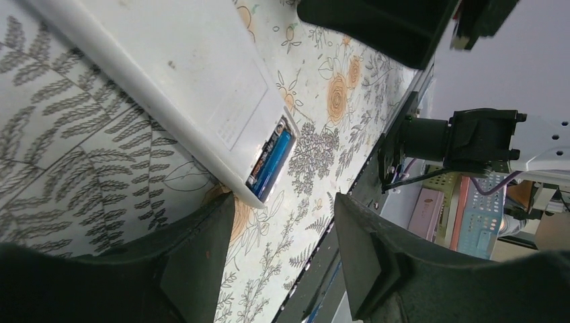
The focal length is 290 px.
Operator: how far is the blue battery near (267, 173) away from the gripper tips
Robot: My estimate: 1.6 cm.
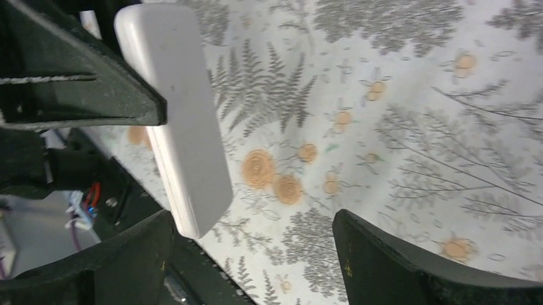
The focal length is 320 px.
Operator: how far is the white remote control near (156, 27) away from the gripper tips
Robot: My estimate: 10.3 cm.
